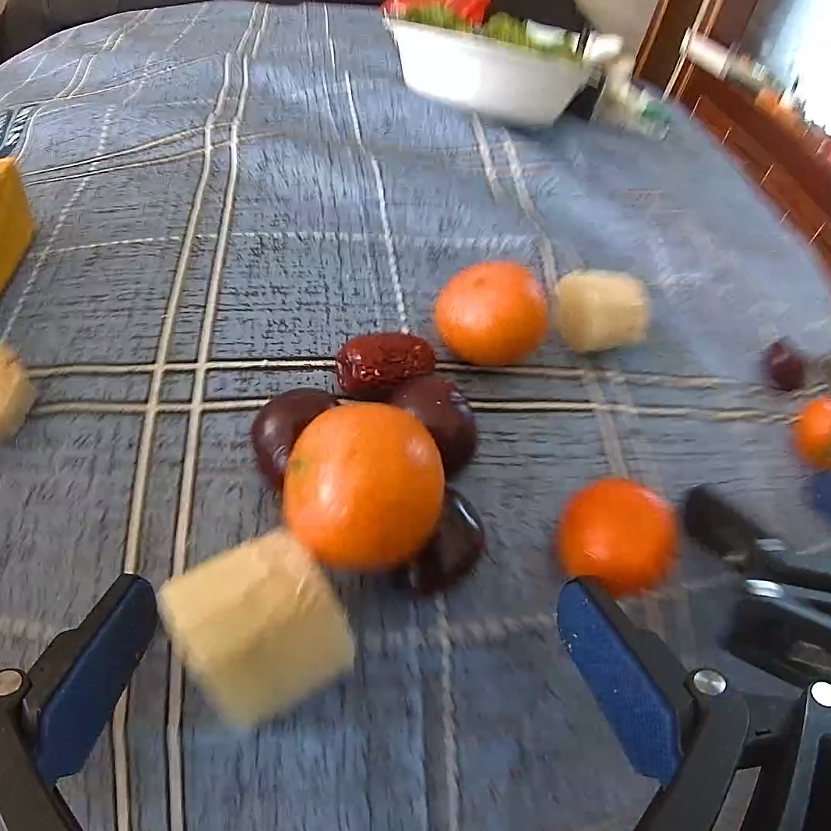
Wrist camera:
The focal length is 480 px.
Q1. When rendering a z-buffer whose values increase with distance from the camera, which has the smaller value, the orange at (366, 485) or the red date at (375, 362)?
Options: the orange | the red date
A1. the orange

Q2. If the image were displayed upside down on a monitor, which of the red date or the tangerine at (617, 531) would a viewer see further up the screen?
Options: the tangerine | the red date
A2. the tangerine

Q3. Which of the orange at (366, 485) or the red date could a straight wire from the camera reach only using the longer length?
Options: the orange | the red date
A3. the red date

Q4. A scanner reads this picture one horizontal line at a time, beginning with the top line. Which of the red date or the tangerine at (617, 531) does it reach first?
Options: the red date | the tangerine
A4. the red date

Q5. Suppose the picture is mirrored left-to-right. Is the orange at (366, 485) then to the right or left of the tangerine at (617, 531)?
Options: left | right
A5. right

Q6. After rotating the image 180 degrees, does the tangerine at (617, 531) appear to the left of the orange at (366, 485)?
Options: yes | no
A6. yes

